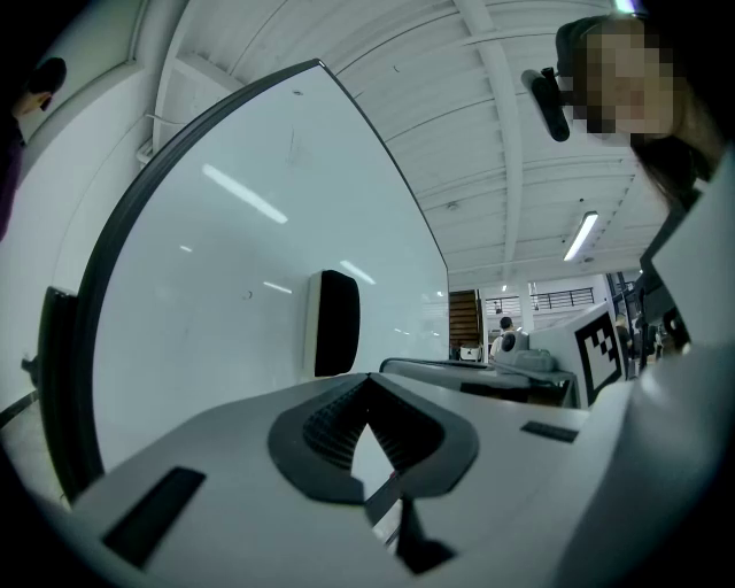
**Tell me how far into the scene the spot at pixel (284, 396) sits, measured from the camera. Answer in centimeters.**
6.9 centimeters

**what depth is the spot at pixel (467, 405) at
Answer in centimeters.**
6.2 centimeters

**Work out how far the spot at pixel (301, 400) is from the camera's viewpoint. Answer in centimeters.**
6.8 centimeters

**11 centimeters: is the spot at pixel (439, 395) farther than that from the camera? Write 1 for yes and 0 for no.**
0

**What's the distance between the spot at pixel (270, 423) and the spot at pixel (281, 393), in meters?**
0.021 meters

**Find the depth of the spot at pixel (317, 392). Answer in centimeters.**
7.6 centimeters

